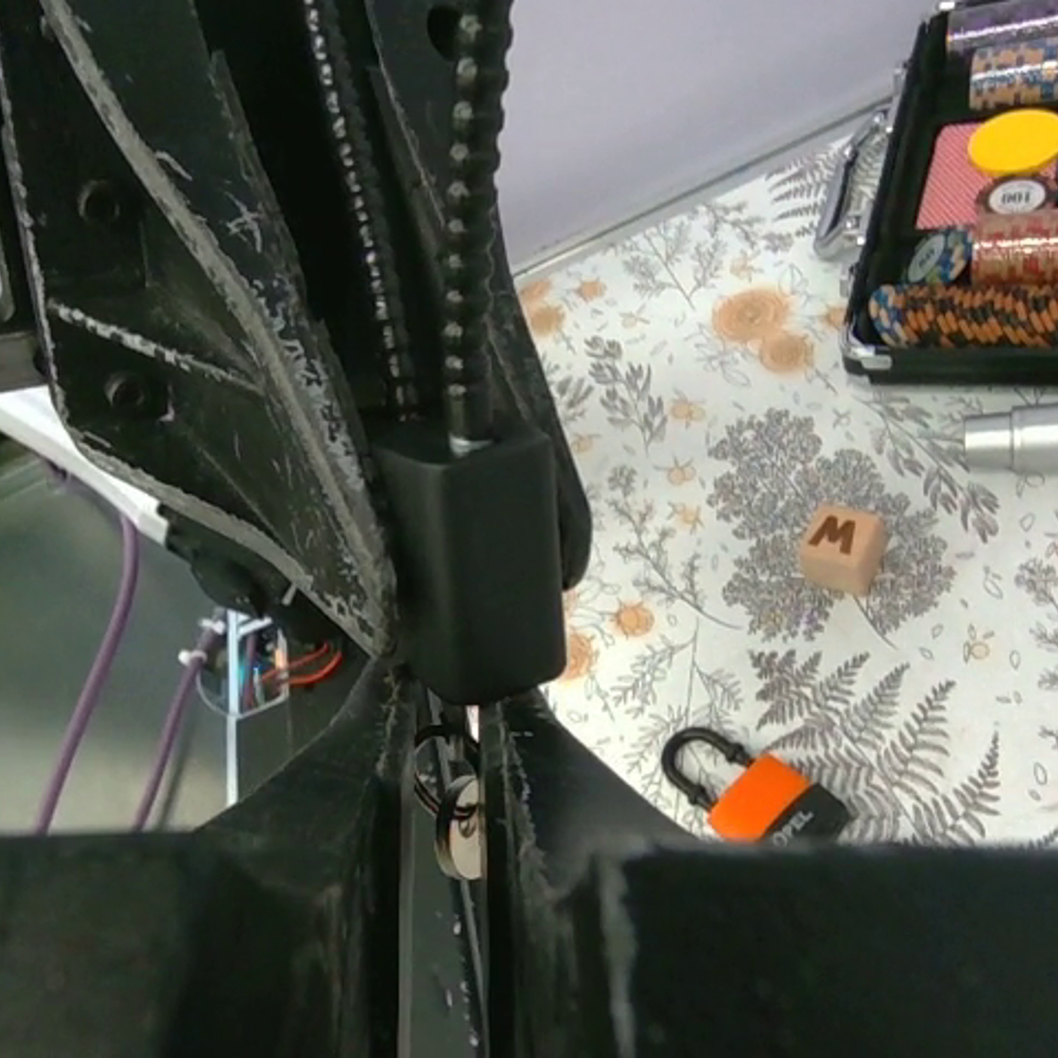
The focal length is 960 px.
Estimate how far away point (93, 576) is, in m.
0.711
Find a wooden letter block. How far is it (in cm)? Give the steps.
Position in the image: (847, 538)
Edges: (829, 586), (855, 509)
Size in pixels = √((855 − 829)² + (586 − 509)²) = 81 px
Real size ≈ 3.8 cm
Depth = focal length × real size ÷ size in pixels = 960 × 3.8 ÷ 81 = 45.0 cm
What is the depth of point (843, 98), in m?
0.699
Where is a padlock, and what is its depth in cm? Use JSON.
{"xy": [774, 810], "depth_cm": 40.0}
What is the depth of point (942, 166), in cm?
55.3
